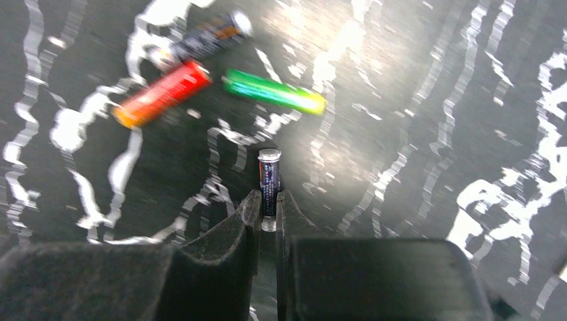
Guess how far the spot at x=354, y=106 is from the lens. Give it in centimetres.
It's roughly 14.1 cm from the lens.
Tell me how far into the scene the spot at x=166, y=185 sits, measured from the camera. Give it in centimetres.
Roughly 14.6 cm from the viewpoint.
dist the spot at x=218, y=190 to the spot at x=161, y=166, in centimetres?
Estimated: 3.0 cm.
